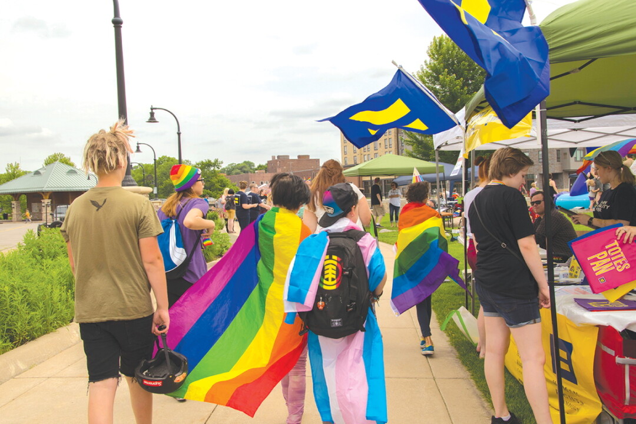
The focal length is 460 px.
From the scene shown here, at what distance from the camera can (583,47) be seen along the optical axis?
9.22 ft

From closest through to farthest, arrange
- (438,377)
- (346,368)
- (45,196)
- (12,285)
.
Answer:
(346,368)
(438,377)
(12,285)
(45,196)

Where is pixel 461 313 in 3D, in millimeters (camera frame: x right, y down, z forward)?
(1543, 1089, 4961)

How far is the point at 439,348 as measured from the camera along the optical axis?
16.5ft

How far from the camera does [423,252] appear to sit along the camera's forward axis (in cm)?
496

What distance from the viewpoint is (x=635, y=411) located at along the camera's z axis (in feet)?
9.07

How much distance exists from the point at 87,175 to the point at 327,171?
197 centimetres

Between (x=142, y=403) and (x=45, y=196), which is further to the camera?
(x=45, y=196)

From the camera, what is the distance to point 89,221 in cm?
260

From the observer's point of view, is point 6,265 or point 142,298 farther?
point 6,265

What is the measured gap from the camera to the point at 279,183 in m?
3.44

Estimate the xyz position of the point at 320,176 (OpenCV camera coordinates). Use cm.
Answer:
(2, -32, 424)

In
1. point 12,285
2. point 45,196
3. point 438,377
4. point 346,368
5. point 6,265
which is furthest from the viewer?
point 45,196

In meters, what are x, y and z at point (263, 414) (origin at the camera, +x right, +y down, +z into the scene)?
(-0.44, 1.64, 3.73)

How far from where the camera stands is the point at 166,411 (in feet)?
12.5

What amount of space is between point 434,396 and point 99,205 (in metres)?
2.99

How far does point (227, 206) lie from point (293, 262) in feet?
53.5

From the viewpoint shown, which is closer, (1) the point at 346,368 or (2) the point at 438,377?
(1) the point at 346,368

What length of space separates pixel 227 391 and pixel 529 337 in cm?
208

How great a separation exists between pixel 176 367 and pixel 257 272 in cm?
104

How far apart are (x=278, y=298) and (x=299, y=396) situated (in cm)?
73

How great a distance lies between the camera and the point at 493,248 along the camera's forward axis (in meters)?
3.10

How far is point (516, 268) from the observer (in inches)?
119
